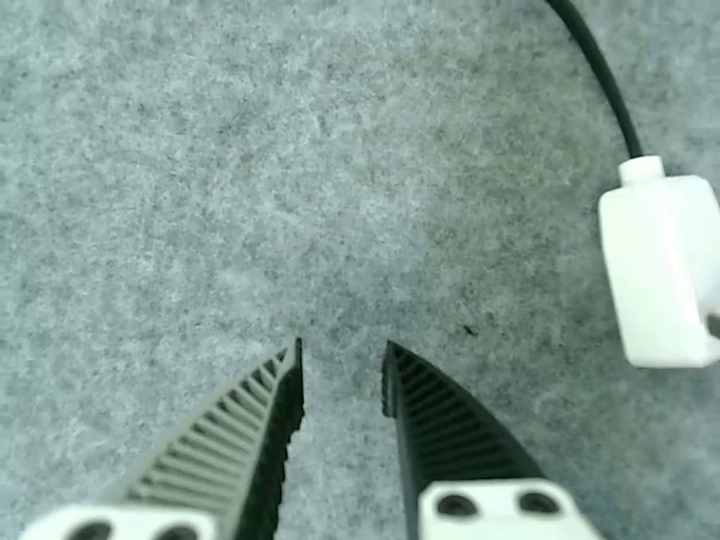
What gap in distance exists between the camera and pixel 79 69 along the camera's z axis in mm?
154

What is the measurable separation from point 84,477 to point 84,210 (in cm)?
7.7

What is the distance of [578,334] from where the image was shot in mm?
152

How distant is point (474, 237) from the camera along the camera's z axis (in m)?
0.153

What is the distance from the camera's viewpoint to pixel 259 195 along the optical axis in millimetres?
153

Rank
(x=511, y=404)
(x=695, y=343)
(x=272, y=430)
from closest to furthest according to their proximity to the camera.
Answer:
(x=272, y=430) → (x=695, y=343) → (x=511, y=404)

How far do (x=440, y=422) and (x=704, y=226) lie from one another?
0.094 m

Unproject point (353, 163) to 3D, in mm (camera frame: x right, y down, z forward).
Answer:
(-2, -32, 154)

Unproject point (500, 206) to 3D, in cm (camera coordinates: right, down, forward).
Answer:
(4.3, -1.9, 15.4)

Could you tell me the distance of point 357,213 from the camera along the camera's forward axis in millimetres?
153

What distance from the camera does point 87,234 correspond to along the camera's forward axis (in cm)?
15.1

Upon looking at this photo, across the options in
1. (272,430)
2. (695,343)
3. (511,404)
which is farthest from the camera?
(511,404)

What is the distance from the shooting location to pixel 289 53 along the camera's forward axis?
0.155 metres

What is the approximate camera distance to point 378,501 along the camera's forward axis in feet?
0.486

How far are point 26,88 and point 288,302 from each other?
4.01 inches

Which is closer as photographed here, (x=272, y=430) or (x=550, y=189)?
(x=272, y=430)

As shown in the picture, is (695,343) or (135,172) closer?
(695,343)

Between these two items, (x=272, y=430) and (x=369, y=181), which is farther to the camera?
(x=369, y=181)

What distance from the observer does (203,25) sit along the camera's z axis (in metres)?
0.155

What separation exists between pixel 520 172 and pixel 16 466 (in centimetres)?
17.2

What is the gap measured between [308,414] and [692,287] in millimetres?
107

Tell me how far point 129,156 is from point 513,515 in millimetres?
139

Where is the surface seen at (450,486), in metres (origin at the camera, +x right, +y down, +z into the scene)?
(0.013, 0.032, 0.075)
